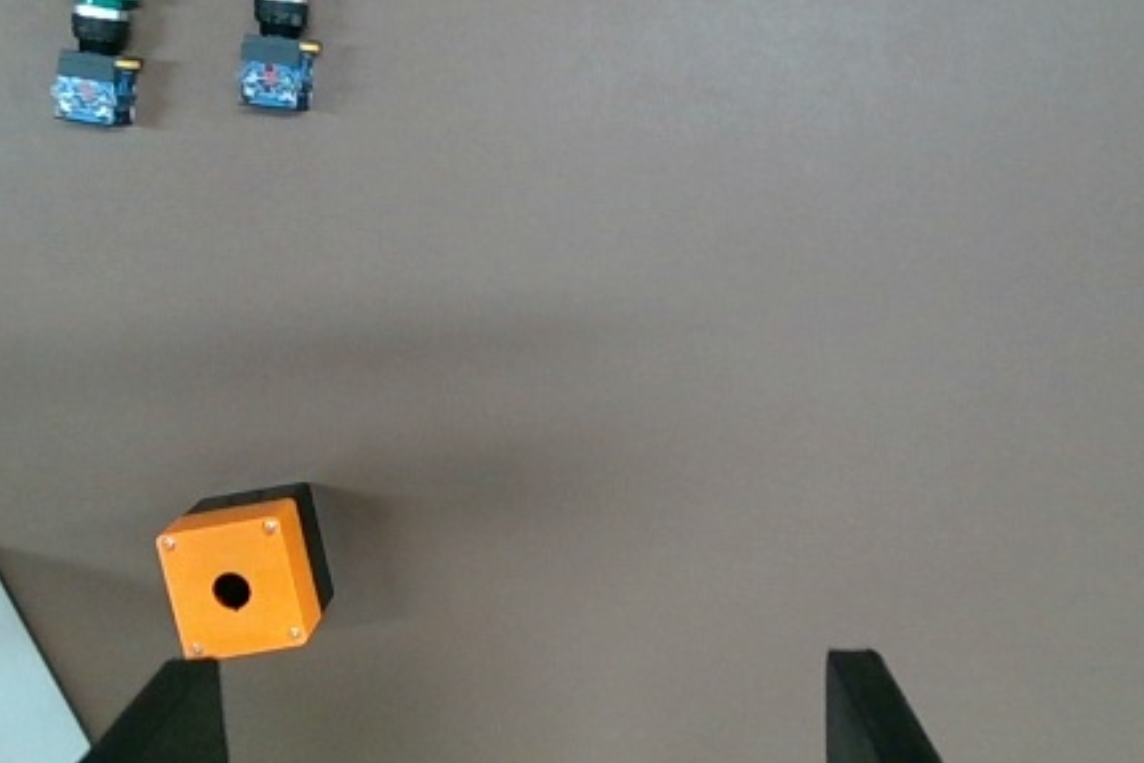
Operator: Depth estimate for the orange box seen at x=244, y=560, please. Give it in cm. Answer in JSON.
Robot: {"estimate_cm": 57.2}
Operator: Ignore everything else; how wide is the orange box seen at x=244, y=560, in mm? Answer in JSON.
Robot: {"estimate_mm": 87}
